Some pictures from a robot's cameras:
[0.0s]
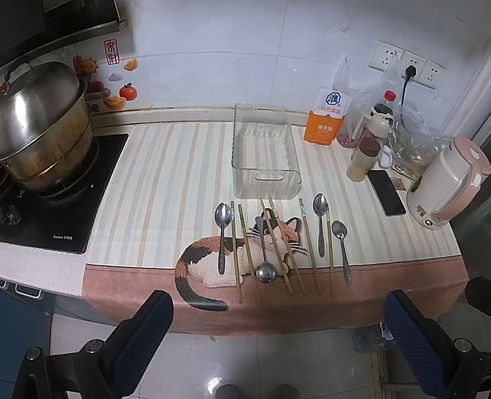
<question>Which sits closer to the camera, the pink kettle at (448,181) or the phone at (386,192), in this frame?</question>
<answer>Going with the pink kettle.</answer>
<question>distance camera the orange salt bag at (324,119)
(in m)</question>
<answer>0.677 m from the camera.</answer>
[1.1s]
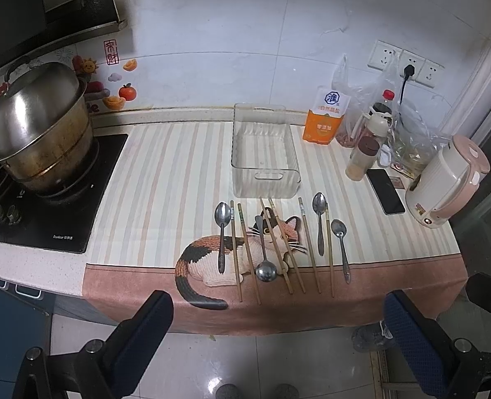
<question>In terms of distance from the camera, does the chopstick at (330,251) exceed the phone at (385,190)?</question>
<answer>No</answer>
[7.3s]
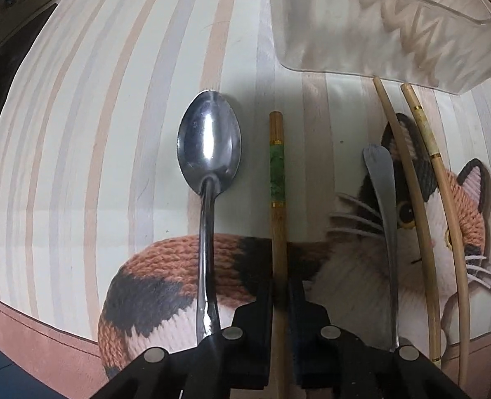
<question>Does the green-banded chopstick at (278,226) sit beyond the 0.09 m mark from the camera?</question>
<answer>Yes</answer>
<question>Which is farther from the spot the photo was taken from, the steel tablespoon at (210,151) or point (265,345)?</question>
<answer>The steel tablespoon at (210,151) sits farther back.</answer>
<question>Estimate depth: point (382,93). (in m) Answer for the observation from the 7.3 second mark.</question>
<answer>Approximately 0.134 m.</answer>
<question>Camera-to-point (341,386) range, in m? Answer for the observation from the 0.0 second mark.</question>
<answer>Maybe 0.929 m.</answer>
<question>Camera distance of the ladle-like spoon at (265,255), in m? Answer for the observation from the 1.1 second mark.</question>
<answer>I'd say 0.519 m.</answer>
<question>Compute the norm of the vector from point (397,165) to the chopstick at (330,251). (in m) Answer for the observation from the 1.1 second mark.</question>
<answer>That's roughly 0.413 m.</answer>
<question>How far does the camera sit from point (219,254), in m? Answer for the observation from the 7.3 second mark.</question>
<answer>Roughly 0.131 m.</answer>
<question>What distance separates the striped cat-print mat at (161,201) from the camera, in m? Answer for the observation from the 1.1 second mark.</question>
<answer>It's 0.590 m away.</answer>
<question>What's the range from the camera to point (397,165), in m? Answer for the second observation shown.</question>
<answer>Close to 0.706 m.</answer>
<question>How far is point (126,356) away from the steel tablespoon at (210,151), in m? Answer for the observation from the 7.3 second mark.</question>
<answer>It comes to 0.137 m.</answer>
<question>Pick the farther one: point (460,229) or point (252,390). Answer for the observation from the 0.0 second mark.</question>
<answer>That's point (252,390).</answer>
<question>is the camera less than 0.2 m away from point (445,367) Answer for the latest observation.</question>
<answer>Yes</answer>
